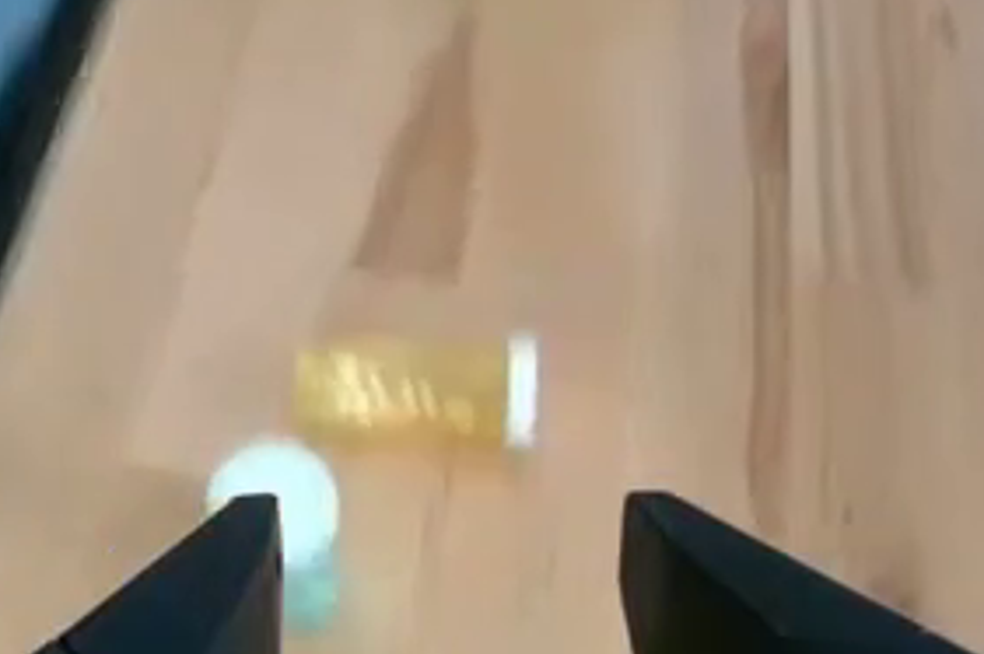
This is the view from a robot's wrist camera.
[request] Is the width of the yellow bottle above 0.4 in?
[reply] Yes.
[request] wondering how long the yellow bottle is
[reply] 2.6 in.
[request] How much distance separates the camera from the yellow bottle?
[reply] 12.3 in.
